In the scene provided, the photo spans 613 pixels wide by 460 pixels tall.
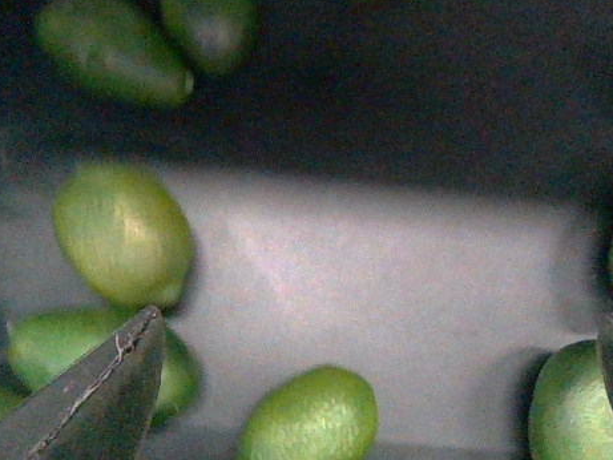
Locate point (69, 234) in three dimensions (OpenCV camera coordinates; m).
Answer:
(-0.118, 0.002, 0.272)

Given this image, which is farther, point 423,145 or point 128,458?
point 423,145

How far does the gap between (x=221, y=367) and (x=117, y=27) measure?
0.653 ft

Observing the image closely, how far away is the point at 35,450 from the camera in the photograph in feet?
0.220

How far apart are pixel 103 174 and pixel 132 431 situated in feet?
0.700

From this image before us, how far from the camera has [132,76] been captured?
0.991 ft

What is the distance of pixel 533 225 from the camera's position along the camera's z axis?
0.328 m

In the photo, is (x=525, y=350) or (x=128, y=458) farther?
(x=525, y=350)

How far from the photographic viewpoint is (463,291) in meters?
0.317

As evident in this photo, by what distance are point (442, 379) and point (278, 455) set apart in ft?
0.350

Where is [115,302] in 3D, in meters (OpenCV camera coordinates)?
(-0.099, 0.037, 0.280)

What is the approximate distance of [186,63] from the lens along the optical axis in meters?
0.338

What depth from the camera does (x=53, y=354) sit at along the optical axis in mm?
266

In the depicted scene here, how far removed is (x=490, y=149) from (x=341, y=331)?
0.152m

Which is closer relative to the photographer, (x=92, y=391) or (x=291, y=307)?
(x=92, y=391)

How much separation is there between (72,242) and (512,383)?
25.4cm

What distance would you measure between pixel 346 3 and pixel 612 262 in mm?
241

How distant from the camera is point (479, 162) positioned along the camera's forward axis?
336mm

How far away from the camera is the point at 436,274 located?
318 mm

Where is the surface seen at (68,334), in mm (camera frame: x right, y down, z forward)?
(-118, 52, 271)

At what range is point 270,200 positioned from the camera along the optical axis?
32.5 cm
